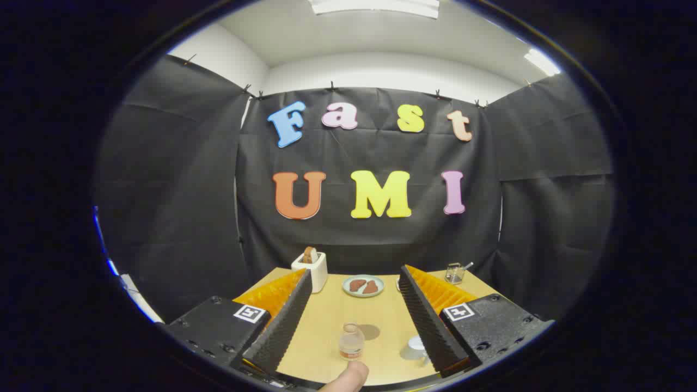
[request] Could you estimate how far the round brown coaster at [370, 331] is from the camera in inches? A rough figure will do. Digits only.
[reply] 17
[request] Estimate depth: the point at [232, 290]. Measure in inches. A rough figure will do. Digits only.
[reply] 31
[request] Checking: how far is the point at [434, 266] from my camera right now in inches? A rough figure will do. Digits only.
[reply] 38
